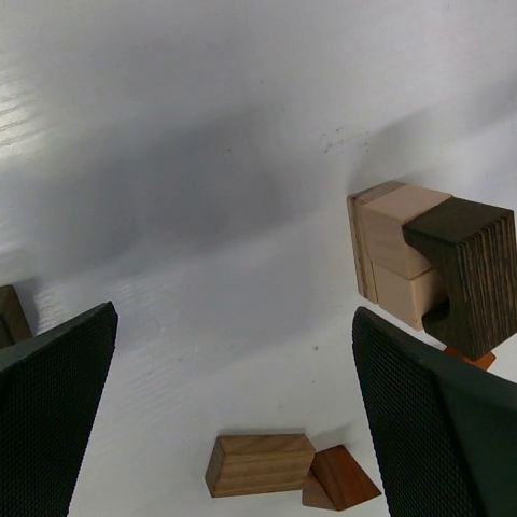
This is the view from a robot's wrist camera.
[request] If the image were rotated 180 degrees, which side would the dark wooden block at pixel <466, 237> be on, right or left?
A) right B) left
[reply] B) left
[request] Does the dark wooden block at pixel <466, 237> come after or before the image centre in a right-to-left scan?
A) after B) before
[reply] B) before
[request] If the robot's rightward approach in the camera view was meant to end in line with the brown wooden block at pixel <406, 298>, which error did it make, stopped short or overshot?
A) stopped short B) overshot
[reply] A) stopped short
